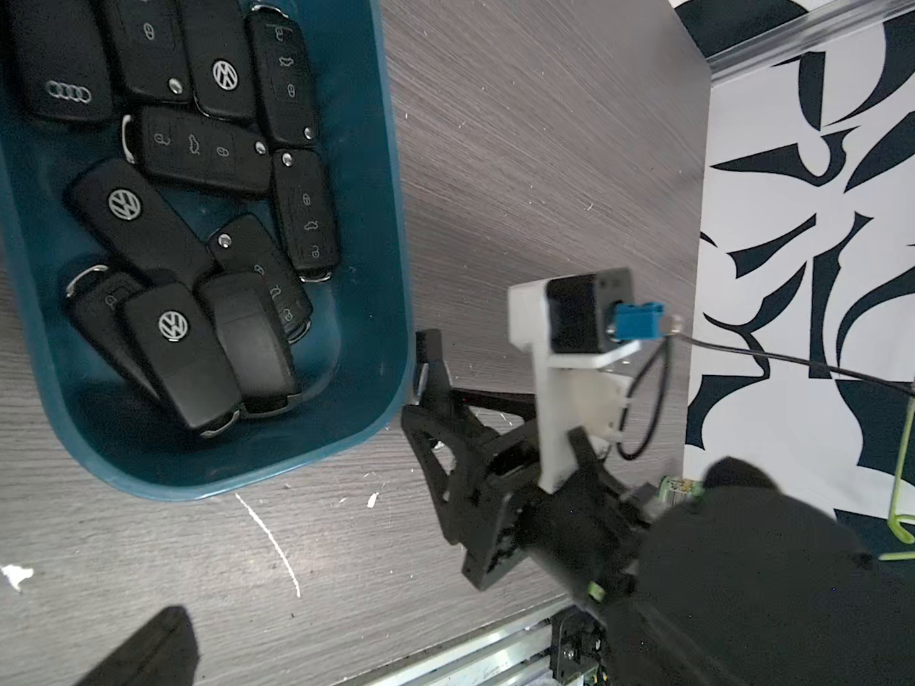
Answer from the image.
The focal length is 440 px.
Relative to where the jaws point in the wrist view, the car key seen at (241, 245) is 4.4 centimetres up.
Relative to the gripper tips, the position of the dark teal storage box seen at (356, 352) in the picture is higher.
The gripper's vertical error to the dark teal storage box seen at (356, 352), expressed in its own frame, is 2.1 centimetres down.
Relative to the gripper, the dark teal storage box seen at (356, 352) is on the left.
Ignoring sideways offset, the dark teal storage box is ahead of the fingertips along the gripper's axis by 19.0 centimetres.
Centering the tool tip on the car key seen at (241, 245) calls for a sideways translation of 7.8 centimetres to the left.
